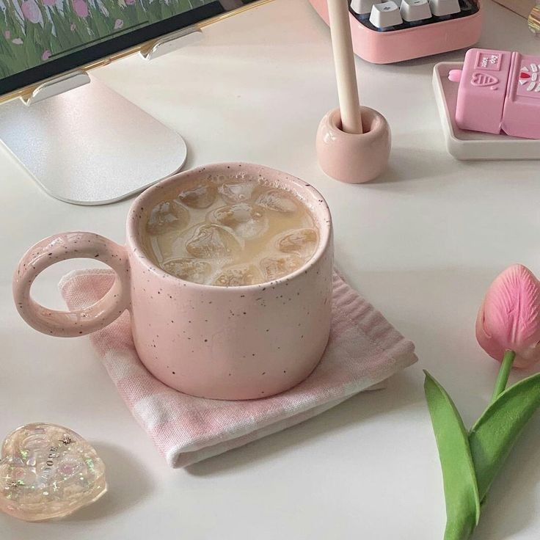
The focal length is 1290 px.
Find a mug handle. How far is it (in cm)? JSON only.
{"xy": [64, 252], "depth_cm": 55.4}
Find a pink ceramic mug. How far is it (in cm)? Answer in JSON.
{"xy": [198, 312], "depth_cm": 54.0}
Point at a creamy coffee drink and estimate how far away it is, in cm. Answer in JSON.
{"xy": [231, 232], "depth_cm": 58.1}
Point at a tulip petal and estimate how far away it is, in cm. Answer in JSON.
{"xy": [487, 338], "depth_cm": 59.4}
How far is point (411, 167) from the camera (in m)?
0.729
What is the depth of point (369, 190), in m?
0.710
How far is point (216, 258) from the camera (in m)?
0.568
